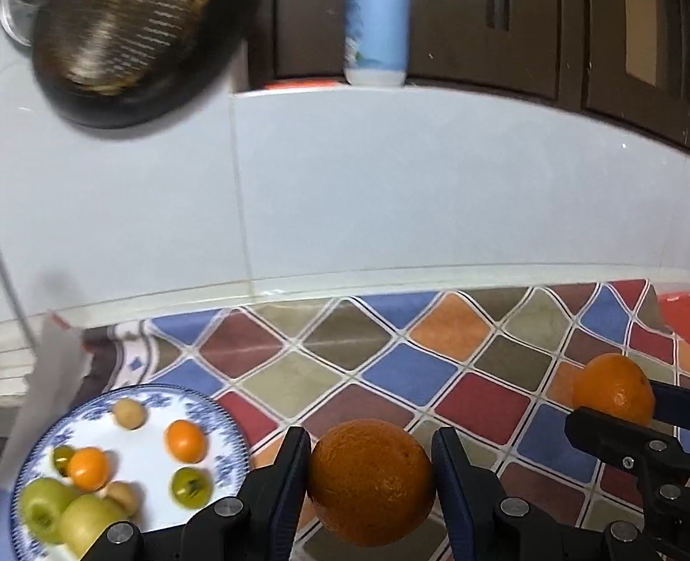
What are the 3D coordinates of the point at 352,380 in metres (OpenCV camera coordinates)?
(0.006, 0.090, 0.331)

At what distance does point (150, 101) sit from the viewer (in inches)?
10.70

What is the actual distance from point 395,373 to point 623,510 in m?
0.23

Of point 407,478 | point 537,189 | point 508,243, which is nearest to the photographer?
point 407,478

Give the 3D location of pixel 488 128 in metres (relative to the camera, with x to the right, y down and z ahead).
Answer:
(0.139, -0.159, 0.339)

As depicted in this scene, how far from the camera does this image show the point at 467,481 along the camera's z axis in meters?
0.08

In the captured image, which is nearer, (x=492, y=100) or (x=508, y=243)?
(x=492, y=100)

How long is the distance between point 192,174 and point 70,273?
0.19 metres

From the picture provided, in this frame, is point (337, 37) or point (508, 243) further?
point (508, 243)

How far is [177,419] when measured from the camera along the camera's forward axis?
0.829 ft

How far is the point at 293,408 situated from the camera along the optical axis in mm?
299

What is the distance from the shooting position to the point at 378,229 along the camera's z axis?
0.38 metres

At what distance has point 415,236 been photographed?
38.5 centimetres

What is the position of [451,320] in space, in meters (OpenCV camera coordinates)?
(0.111, 0.041, 0.381)

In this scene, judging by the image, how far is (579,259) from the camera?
0.42 m

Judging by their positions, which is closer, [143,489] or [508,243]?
[143,489]

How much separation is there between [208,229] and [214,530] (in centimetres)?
32.7

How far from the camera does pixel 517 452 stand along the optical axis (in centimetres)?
24.6

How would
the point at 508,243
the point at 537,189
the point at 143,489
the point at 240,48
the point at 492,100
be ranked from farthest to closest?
the point at 508,243 > the point at 537,189 > the point at 492,100 > the point at 240,48 > the point at 143,489

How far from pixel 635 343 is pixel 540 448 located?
248 mm

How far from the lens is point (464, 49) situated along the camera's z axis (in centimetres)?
36.2

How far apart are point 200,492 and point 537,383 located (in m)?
0.30

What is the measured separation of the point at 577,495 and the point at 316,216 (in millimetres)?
332
